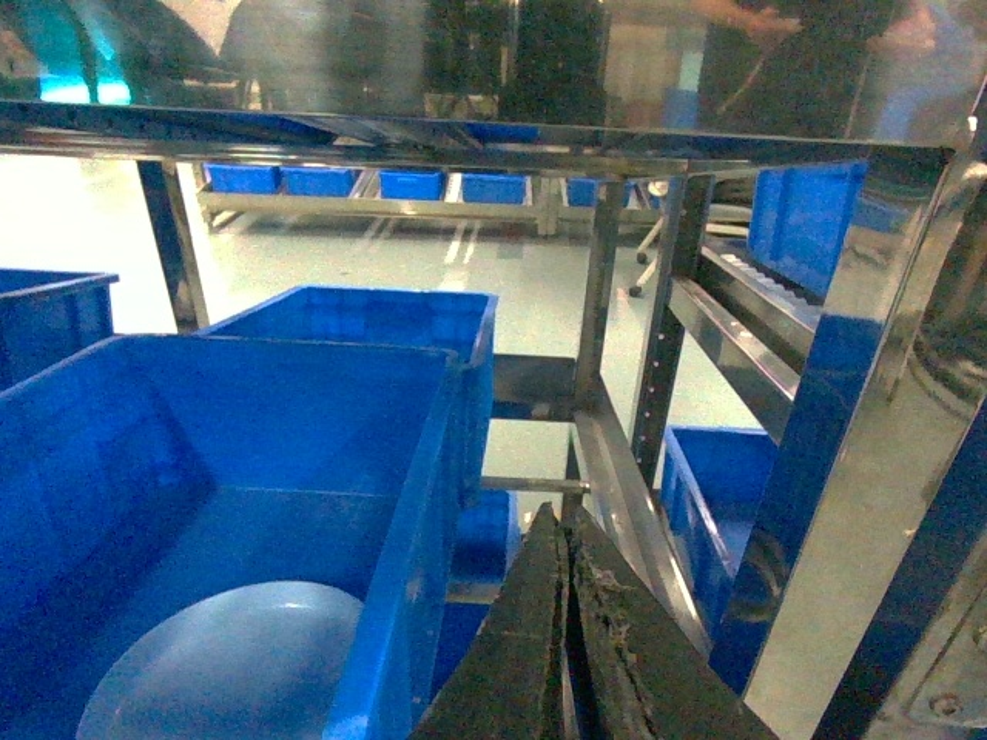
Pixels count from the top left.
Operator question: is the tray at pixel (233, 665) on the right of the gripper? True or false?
False.
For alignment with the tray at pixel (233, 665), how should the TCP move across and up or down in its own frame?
Left 0.200 metres, down 0.315 metres.
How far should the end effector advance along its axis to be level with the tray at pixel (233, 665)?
0.192 metres.
